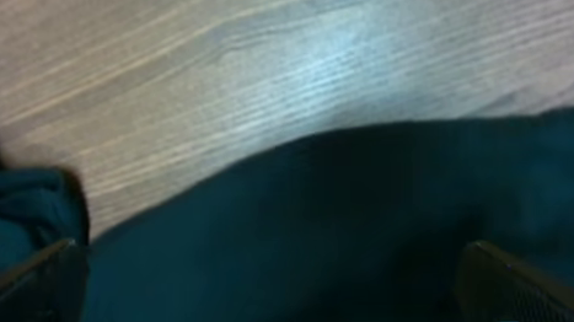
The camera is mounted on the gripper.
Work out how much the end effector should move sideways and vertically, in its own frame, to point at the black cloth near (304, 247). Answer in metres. Right by 0.019 m and down by 0.099 m.
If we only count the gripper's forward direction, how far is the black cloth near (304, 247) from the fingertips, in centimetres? ~11.1 cm.
